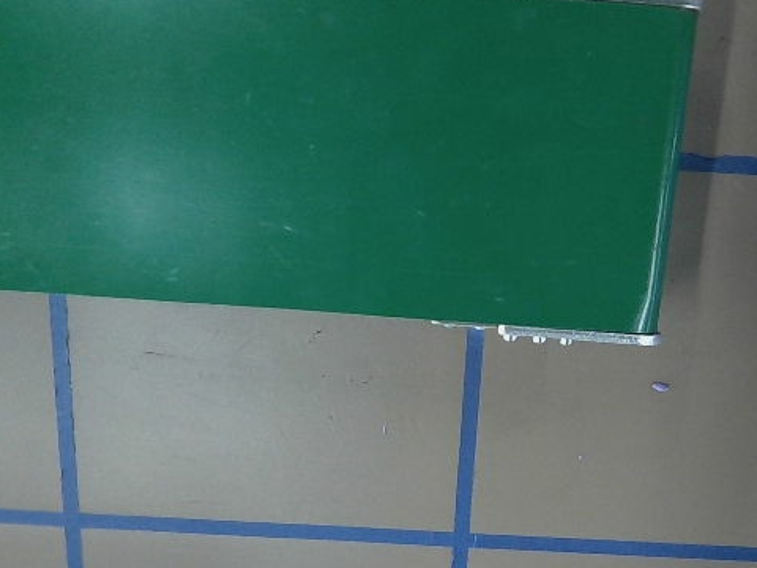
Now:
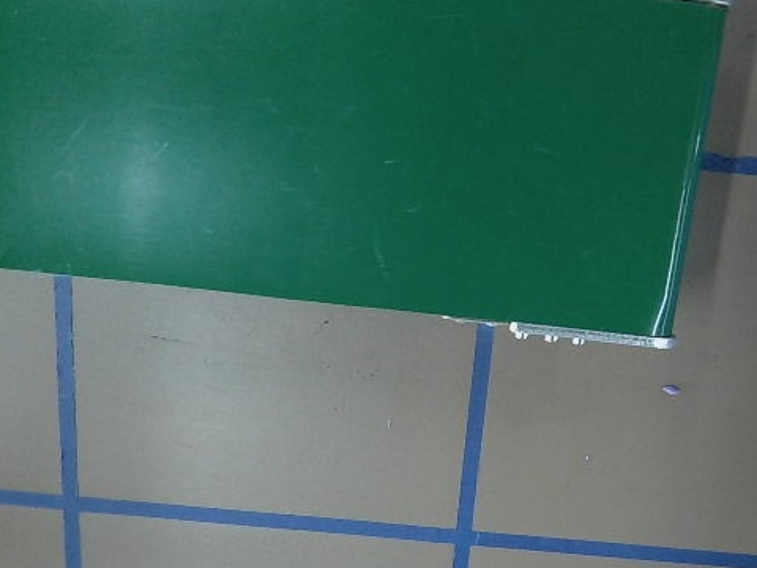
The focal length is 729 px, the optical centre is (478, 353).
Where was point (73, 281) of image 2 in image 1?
[67, 300]
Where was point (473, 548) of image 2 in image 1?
[472, 550]
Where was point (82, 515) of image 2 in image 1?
[84, 531]
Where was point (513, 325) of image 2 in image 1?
[501, 328]
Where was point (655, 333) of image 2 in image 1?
[640, 331]
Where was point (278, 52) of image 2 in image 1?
[262, 69]
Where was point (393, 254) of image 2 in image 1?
[381, 262]
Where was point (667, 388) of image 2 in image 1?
[656, 386]
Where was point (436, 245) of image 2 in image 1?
[422, 252]
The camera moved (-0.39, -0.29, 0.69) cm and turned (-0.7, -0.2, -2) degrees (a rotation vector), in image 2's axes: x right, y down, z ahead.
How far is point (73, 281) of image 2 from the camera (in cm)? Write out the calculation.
Same point in image 1: (67, 300)
Lens distortion: small
With the camera's turn undone = (67, 300) rotated by (0.7, 0.2, 2) degrees = (72, 277)
Parallax in y = 277 - 281 = -4 px, too small to triangulate
Depth by eye ≈ 41.5 cm
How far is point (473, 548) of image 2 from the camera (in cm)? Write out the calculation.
Same point in image 1: (472, 550)
Lens distortion: small
With the camera's turn undone = (472, 550) rotated by (0.7, 0.2, 2) degrees = (468, 540)
Parallax in y = 540 - 548 = -8 px, too small to triangulate
Depth by eye ≈ 45.9 cm
